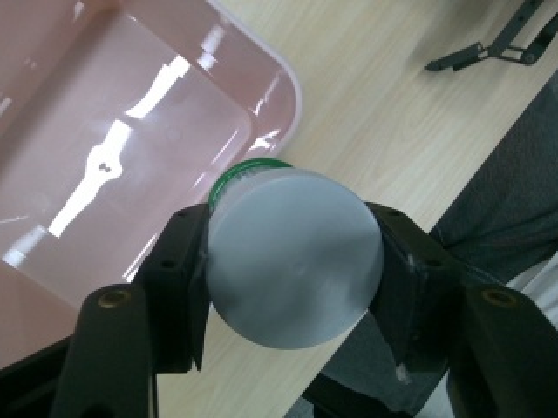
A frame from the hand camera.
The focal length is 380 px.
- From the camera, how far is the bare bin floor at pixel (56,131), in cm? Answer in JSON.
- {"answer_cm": 26.5}
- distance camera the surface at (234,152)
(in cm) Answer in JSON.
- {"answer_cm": 29.5}
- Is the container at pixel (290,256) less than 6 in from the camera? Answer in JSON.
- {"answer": true}
